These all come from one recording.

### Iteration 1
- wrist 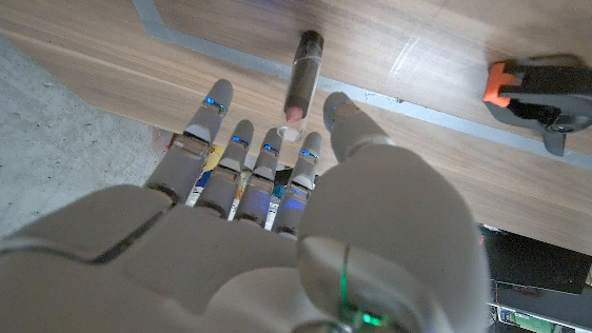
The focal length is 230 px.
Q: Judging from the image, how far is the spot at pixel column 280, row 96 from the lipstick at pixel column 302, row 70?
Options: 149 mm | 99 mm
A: 99 mm
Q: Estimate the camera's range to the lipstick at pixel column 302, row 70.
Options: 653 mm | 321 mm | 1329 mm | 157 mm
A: 157 mm

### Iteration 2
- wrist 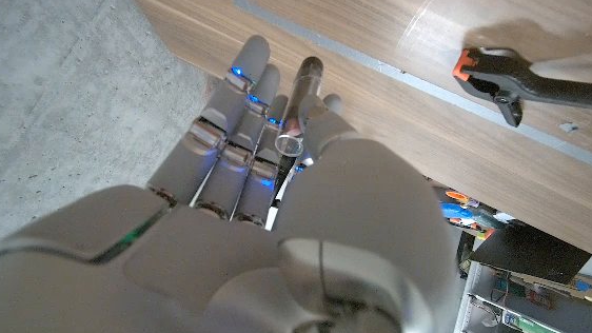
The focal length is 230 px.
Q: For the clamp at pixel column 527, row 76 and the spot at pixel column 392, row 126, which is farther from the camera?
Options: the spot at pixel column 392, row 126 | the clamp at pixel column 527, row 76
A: the spot at pixel column 392, row 126
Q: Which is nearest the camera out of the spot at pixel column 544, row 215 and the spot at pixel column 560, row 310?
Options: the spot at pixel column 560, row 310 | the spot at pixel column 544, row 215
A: the spot at pixel column 544, row 215
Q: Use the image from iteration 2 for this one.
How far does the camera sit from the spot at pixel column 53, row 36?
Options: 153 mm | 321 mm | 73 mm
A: 321 mm

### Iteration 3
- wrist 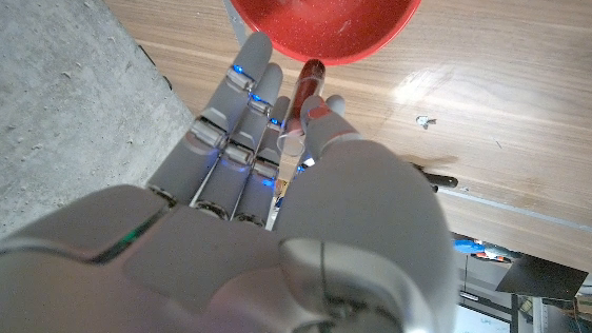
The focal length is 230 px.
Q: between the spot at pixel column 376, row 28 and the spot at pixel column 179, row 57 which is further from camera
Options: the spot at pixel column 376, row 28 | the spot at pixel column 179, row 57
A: the spot at pixel column 179, row 57

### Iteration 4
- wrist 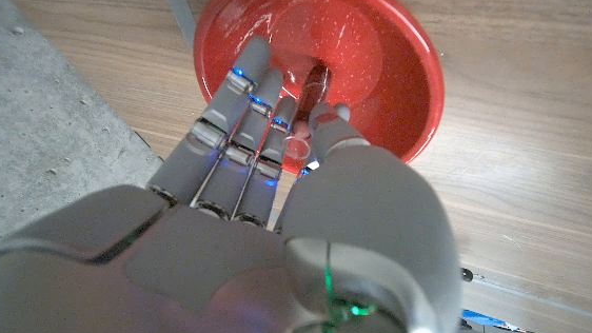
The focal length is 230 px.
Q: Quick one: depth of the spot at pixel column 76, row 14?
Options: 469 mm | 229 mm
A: 229 mm

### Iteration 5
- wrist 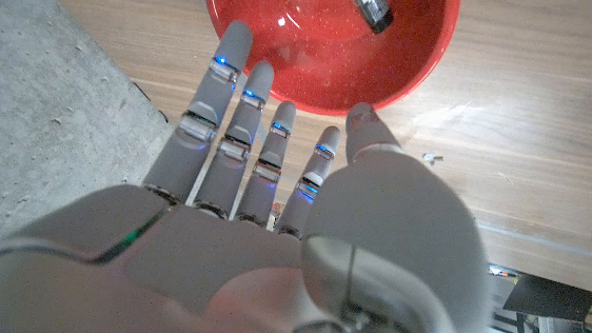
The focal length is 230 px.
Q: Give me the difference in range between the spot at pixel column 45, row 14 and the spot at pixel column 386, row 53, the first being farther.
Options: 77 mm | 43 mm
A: 77 mm
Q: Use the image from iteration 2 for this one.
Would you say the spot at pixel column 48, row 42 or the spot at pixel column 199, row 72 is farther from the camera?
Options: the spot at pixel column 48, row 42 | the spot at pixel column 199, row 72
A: the spot at pixel column 199, row 72
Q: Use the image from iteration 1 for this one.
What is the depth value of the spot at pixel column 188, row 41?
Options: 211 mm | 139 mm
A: 211 mm
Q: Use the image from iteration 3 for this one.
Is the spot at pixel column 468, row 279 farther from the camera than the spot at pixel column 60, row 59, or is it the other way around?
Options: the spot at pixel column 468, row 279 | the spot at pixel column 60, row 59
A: the spot at pixel column 468, row 279
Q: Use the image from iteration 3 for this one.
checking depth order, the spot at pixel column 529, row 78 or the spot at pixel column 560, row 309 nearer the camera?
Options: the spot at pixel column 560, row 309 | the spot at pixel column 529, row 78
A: the spot at pixel column 529, row 78
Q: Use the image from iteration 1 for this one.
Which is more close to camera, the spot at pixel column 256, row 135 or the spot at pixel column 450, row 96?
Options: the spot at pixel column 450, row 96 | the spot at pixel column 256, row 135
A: the spot at pixel column 450, row 96
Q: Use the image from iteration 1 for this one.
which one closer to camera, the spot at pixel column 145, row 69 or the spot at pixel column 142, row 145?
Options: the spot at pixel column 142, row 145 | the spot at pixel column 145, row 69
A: the spot at pixel column 145, row 69
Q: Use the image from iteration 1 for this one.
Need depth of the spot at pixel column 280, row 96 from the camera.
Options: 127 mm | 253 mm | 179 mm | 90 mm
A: 253 mm
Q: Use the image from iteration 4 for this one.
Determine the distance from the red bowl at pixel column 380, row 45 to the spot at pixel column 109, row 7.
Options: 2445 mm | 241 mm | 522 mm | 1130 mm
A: 241 mm
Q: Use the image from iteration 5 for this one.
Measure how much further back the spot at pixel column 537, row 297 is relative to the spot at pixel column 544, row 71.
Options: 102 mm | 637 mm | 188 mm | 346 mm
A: 637 mm
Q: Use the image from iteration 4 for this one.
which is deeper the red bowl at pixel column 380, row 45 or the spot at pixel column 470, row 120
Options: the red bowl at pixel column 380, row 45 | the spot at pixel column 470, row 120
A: the spot at pixel column 470, row 120
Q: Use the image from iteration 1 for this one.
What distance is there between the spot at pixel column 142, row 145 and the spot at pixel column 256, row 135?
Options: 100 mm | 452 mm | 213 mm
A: 452 mm
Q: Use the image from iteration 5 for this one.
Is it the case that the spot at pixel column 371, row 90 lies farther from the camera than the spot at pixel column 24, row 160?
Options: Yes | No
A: No
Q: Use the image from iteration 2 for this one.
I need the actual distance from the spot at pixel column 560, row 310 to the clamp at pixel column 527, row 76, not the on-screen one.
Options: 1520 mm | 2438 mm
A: 2438 mm
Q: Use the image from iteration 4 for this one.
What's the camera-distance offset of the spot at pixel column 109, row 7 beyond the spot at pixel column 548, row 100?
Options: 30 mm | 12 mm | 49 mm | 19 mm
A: 49 mm
